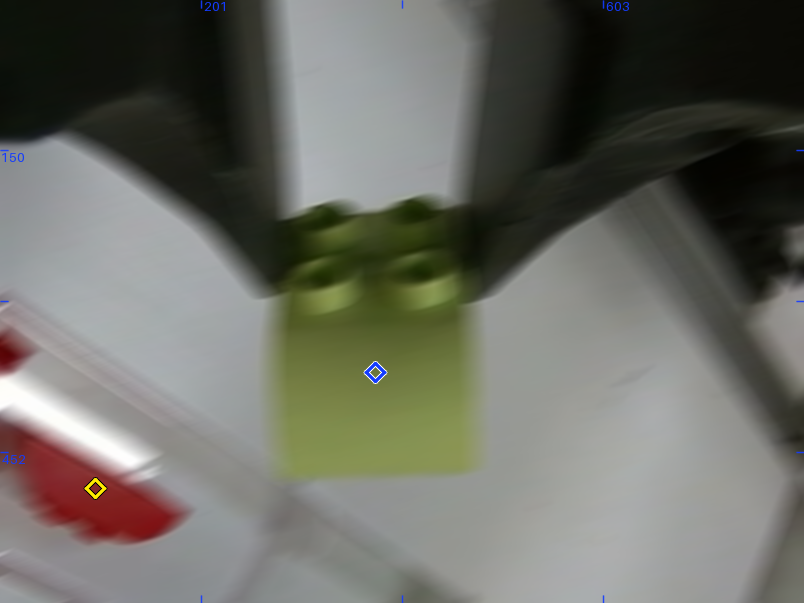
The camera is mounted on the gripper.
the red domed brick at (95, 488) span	5.9 centimeters
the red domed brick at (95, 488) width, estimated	2.3 centimeters
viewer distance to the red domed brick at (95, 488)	26.9 centimeters
